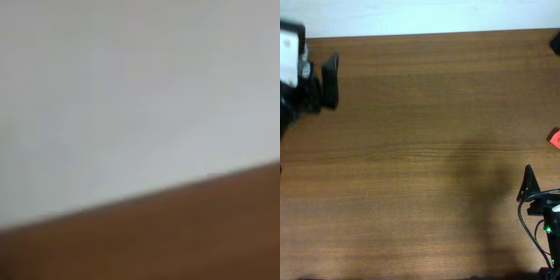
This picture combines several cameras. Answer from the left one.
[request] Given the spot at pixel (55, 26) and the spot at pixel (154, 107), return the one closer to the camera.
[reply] the spot at pixel (55, 26)
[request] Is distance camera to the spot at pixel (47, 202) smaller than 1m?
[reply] yes
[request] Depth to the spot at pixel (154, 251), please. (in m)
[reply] about 0.593m
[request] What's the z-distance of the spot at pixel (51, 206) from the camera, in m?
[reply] about 0.633m
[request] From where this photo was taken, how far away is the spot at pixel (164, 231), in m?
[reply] about 0.617m
